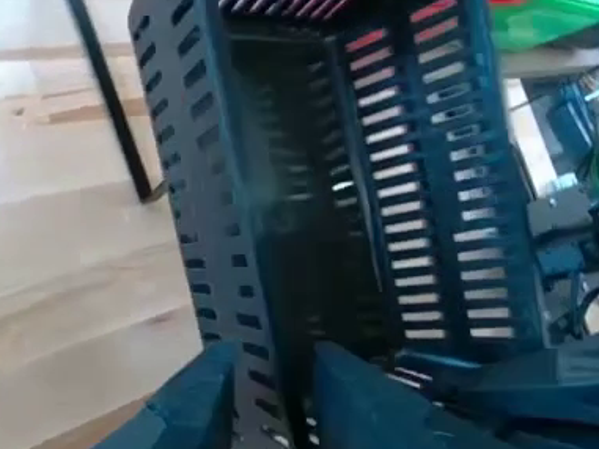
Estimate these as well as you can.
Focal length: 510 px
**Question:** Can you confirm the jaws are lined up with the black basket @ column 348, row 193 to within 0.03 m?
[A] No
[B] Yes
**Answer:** [A] No

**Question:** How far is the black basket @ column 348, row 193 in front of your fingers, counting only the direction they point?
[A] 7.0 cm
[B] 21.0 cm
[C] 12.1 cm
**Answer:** [C] 12.1 cm

